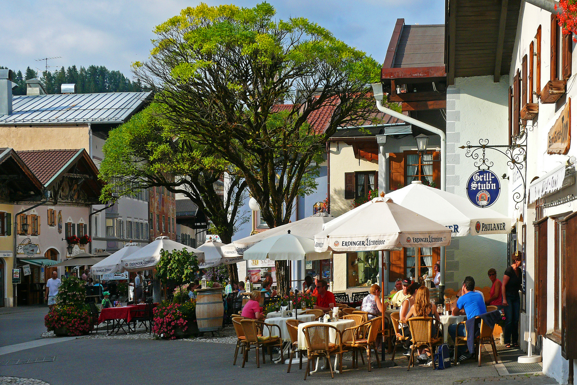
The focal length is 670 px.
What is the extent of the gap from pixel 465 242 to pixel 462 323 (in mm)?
5337

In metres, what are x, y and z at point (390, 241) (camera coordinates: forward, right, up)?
(9.91, 1.51, -0.73)

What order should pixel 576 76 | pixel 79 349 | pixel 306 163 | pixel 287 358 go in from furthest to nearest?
pixel 306 163
pixel 79 349
pixel 287 358
pixel 576 76

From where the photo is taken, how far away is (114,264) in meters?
19.6

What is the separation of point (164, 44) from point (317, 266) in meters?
14.1

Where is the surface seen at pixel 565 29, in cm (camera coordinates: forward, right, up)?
(570, 236, 139)

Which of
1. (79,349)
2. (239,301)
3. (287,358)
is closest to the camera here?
(287,358)

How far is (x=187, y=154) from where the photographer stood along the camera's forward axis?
85.8 ft

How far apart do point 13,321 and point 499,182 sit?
18654 mm

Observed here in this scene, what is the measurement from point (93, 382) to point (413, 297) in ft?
17.0

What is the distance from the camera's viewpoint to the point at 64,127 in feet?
147

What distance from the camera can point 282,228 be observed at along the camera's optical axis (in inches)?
614

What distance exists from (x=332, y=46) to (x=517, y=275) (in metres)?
10.3

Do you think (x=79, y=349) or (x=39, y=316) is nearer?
(x=79, y=349)

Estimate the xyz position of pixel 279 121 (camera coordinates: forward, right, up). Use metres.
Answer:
(22.12, -0.29, 2.34)

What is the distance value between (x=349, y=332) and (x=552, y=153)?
4249mm

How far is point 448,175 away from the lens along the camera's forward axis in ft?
49.6

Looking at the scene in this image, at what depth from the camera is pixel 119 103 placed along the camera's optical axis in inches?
1929

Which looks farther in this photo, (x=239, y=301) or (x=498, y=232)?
(x=239, y=301)

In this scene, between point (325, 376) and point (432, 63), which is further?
point (432, 63)

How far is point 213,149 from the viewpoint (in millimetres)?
24984

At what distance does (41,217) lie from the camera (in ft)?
124

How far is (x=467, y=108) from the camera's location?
1497 cm
